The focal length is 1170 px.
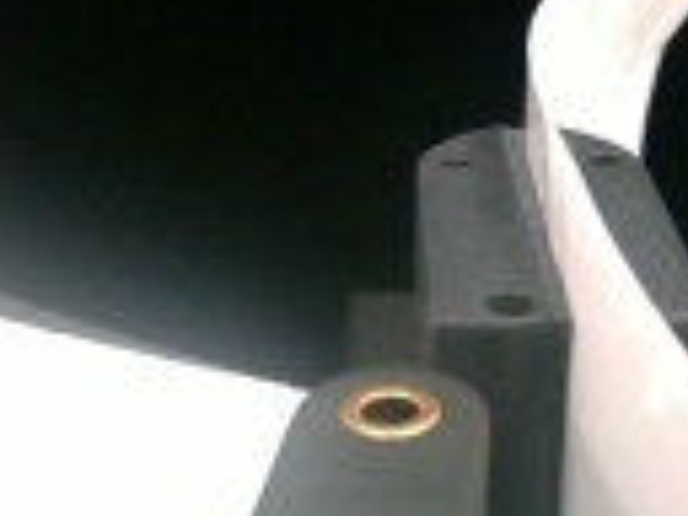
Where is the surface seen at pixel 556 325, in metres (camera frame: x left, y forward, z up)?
(-0.016, 0.085, -0.005)

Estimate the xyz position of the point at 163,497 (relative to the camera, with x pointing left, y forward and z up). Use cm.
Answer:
(5.3, 35.6, -7.2)

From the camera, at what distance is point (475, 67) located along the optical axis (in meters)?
1.145

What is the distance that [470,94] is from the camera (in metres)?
1.159

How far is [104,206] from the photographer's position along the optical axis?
1378 millimetres

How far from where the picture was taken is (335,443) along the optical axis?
0.074 metres

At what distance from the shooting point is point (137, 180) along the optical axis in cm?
134.6

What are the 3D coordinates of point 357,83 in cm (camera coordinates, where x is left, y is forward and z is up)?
(-1.6, 119.8, 17.8)

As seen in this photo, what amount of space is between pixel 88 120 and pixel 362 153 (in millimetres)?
324

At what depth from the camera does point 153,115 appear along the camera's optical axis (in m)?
1.300

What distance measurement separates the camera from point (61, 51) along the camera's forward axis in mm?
1306

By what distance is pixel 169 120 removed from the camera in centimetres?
129.5

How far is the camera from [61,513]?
345 millimetres
